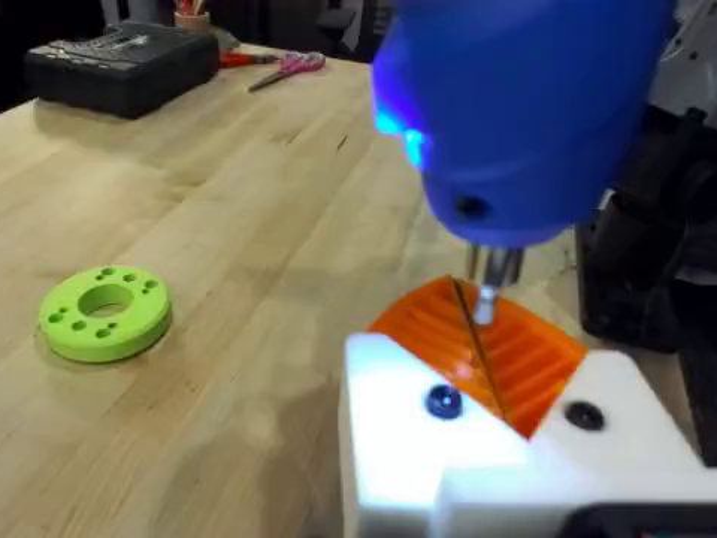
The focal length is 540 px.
- Tell me the distance from the viewpoint to the point at column 451, row 136. (in m)
= 0.094
- Quick sanity check: the point at column 563, row 247 more than 0.4 meters out from the camera? (Y/N)
= Y
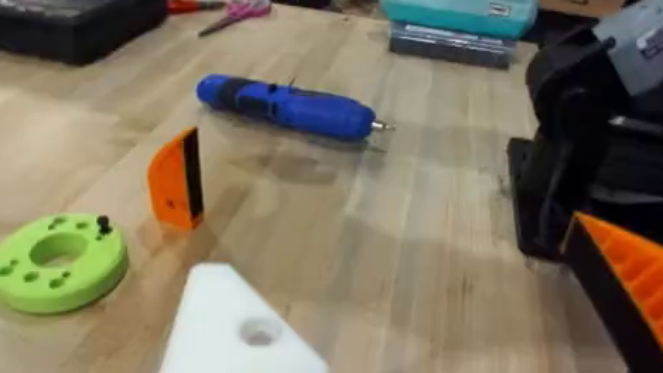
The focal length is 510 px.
- Tell me the distance from the viewpoint to the point at column 550, row 345. (in m)
= 0.358
- Quick sanity check: the point at column 443, row 50 more than 1 meter out from the camera? (Y/N)
= N
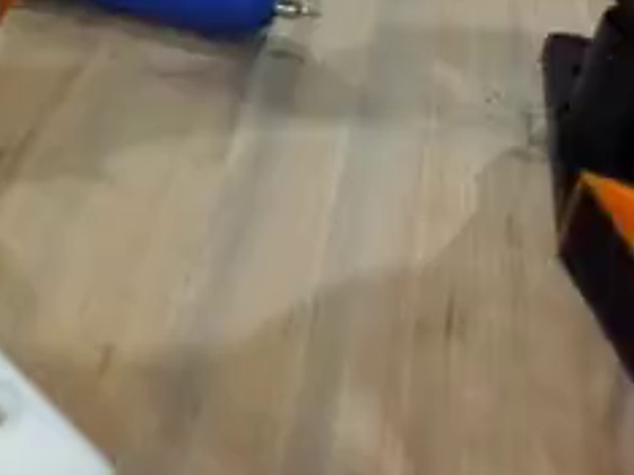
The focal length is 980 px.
- Tell me the distance from the viewpoint to the point at column 198, row 228. (in m)
= 0.435
- Quick sanity check: the point at column 535, row 433 more than 0.19 meters out from the camera? (Y/N)
= Y
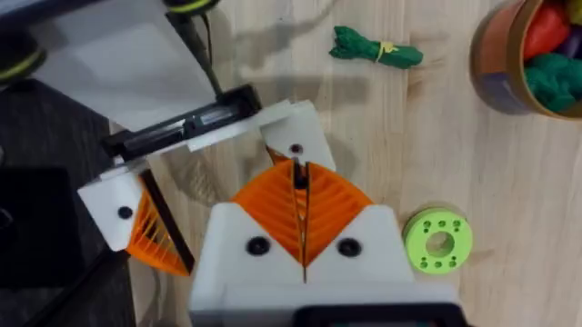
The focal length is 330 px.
- Tell me the distance from the viewpoint to the point at column 256, row 265. (in m)
= 0.124
- Quick sanity check: the point at column 131, row 127 more than 0.4 meters out from the camera? (Y/N)
= N
